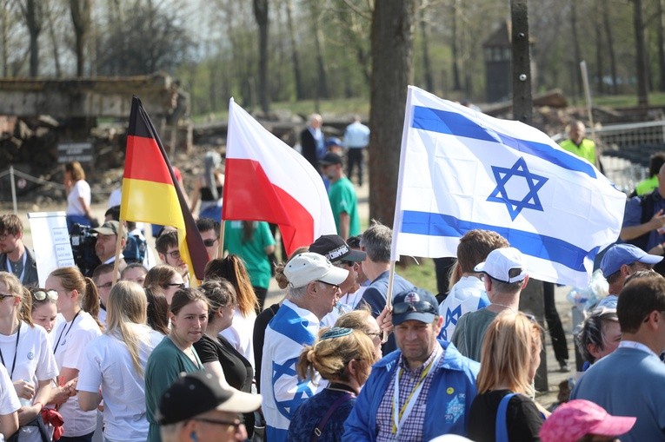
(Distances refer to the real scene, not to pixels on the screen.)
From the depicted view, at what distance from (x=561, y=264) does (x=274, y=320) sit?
254cm

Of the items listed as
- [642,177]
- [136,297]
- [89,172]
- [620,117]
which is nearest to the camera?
[136,297]

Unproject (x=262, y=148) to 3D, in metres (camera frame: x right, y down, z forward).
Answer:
(-0.53, -0.55, 14.91)

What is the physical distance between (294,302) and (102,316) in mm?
3920

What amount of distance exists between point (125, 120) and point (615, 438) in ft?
190

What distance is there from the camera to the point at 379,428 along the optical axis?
846 cm

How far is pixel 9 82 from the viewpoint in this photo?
49031 millimetres

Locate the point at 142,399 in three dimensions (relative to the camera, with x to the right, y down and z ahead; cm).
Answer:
(-107, 100, 1095)

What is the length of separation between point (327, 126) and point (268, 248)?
47979 mm

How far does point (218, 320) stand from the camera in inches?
450

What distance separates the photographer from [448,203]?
40.9ft

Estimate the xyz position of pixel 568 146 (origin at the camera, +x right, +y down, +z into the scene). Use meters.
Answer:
(2.90, -0.92, 23.86)

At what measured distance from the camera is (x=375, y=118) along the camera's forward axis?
2739cm

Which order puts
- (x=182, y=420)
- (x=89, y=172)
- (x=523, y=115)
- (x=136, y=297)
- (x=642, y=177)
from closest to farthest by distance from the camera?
(x=182, y=420) → (x=136, y=297) → (x=523, y=115) → (x=642, y=177) → (x=89, y=172)

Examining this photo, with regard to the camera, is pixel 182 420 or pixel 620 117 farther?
pixel 620 117

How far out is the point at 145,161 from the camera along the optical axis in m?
14.9

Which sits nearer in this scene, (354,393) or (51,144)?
(354,393)

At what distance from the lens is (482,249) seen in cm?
1141

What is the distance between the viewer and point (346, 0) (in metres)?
31.7

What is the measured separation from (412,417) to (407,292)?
0.68 meters

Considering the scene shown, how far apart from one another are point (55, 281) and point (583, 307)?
462 cm

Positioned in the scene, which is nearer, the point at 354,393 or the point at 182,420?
the point at 182,420

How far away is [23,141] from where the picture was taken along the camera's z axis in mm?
54906
